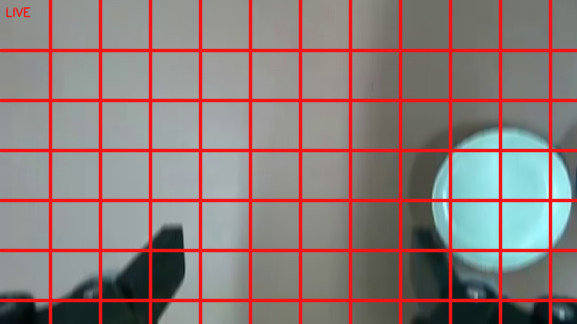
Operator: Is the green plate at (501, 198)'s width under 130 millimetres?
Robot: no
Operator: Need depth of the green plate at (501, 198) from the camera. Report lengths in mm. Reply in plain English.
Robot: The image puts the green plate at (501, 198) at a depth of 554 millimetres.
